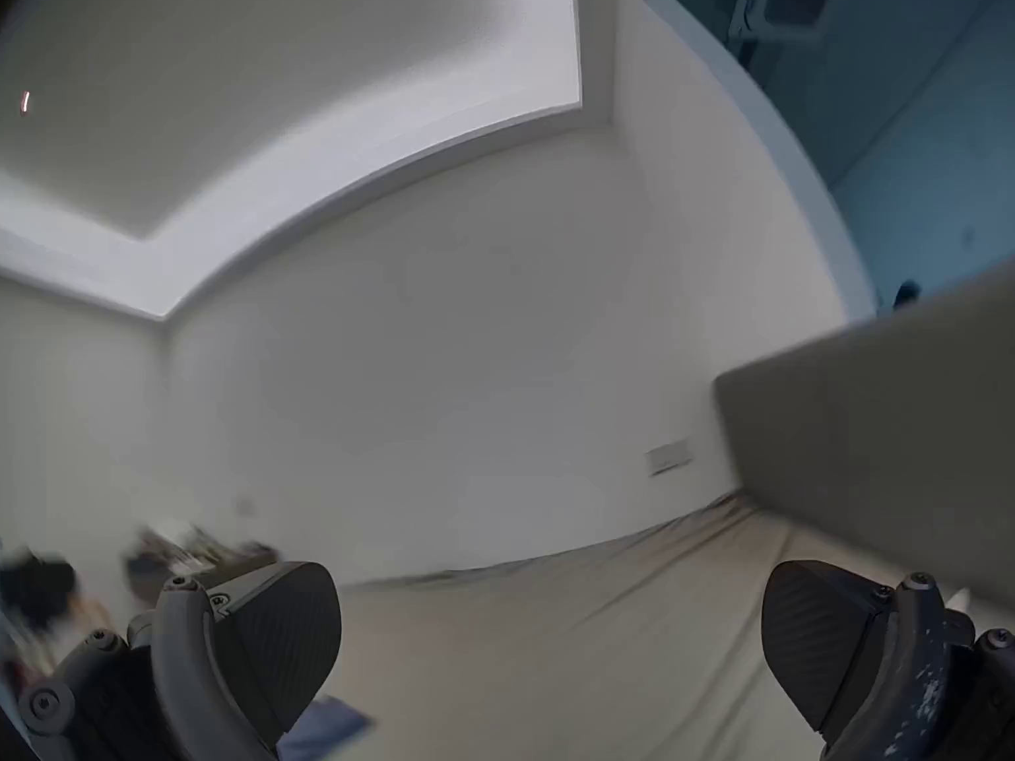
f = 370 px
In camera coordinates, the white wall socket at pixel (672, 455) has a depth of 1.440 m.
